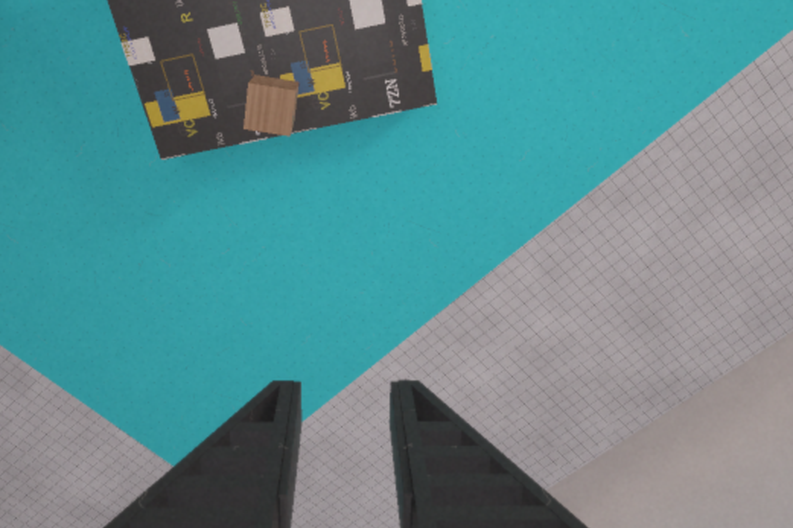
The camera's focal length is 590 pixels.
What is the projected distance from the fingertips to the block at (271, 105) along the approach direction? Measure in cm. About 24.6cm.
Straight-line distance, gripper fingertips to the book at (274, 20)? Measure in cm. About 28.1cm.
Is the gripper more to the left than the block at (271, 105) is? Nope.
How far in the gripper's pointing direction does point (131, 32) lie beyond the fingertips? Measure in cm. About 27.1cm.
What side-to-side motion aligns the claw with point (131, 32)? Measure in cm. Left: 12.8cm.
